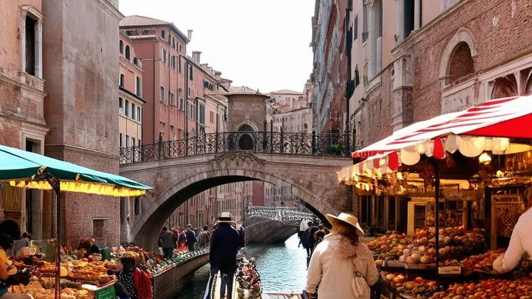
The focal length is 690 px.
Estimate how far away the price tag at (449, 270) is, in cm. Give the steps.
Endpoints: (437, 270), (461, 269)
True size ≈ 23.4 cm
Size in pixels = √((461 − 437)² + (270 − 269)²) = 24 px
Distance from the camera = focal length × true size ÷ size in pixels = 690 × 23.4 ÷ 24 = 672.7 cm
